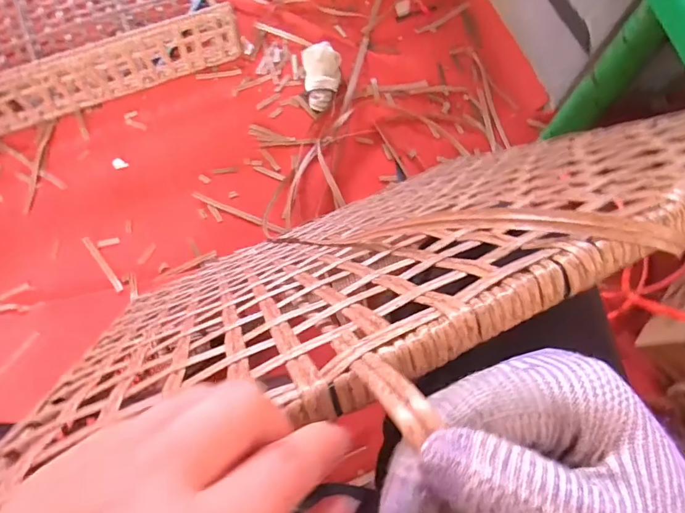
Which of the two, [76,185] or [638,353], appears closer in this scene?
[638,353]

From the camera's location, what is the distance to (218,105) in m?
1.025

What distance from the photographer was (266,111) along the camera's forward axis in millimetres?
1017

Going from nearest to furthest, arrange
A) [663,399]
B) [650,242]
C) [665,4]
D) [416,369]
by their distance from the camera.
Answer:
1. [416,369]
2. [650,242]
3. [665,4]
4. [663,399]

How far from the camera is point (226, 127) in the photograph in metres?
1.009

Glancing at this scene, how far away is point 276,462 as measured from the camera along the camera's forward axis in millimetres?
139

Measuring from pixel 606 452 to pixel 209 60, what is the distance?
3.547 feet

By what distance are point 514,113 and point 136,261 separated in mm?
842

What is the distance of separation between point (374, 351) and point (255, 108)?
92.7 centimetres

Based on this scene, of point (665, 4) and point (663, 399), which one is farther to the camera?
point (663, 399)

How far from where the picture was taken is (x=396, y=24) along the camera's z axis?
1.111 metres

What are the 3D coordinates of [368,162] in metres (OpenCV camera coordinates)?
(0.054, -0.197, 0.958)

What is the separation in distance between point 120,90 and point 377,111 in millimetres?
560

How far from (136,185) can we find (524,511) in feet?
3.195

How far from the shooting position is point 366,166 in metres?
0.954

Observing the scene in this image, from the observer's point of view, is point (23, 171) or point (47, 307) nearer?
point (47, 307)

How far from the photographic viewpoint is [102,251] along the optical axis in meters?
0.880

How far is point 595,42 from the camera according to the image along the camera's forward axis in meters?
0.794

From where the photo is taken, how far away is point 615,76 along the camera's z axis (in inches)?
26.77

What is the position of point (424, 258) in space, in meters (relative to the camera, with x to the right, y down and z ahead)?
(0.055, 0.001, 0.305)

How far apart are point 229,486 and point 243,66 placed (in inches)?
42.14

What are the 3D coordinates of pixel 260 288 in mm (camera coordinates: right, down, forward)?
(-76, 29, 423)

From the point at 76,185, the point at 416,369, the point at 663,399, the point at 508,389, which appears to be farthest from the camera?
the point at 76,185
